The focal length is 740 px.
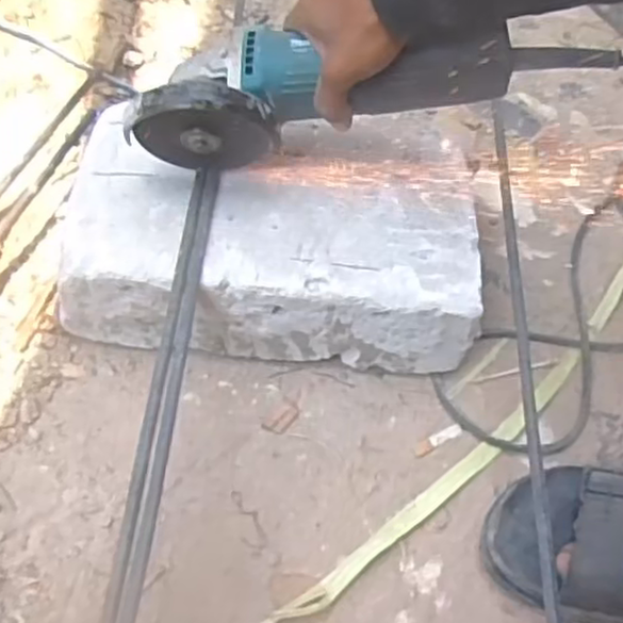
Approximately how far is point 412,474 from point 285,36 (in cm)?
33.3

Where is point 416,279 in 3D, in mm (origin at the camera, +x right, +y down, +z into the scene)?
(77, -24, 544)

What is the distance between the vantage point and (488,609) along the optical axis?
0.508 meters

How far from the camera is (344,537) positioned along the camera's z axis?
0.529 meters

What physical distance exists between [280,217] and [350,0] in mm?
170

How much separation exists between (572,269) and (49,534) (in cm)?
49.7

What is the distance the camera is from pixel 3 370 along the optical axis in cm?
57.9

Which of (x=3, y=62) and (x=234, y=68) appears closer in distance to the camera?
(x=234, y=68)

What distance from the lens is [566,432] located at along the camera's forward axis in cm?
58.6

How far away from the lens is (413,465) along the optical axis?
56.5 cm

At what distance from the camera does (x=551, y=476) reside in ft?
1.795

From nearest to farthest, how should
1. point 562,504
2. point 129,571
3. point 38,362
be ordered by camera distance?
point 129,571 < point 562,504 < point 38,362

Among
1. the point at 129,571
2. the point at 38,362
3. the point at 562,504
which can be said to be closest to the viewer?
the point at 129,571

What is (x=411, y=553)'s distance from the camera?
0.524m

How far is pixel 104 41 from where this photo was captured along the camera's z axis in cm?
84.0

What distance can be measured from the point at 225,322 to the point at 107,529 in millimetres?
169

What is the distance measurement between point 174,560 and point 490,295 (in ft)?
1.165

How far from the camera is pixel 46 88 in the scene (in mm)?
772

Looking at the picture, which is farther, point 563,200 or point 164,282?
point 563,200

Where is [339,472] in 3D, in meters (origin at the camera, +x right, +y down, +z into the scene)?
(0.021, 0.120, 0.558)

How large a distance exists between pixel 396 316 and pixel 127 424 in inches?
8.75

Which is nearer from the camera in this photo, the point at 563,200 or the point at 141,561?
the point at 141,561

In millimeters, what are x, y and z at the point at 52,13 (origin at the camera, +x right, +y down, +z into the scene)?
(-294, -339, 835)
